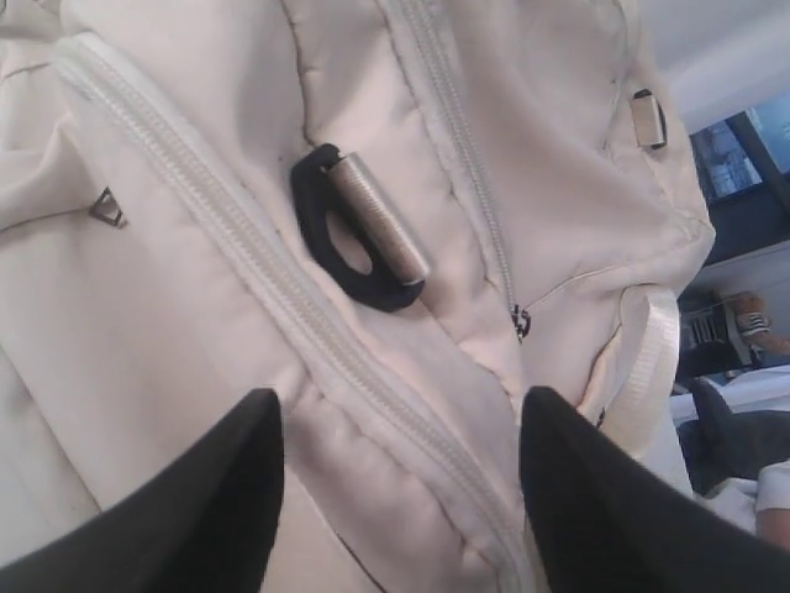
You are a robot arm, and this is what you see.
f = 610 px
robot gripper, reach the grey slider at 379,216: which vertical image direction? up
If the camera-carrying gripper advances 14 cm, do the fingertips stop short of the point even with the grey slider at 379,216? no
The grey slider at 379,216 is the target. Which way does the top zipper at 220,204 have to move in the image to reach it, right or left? right
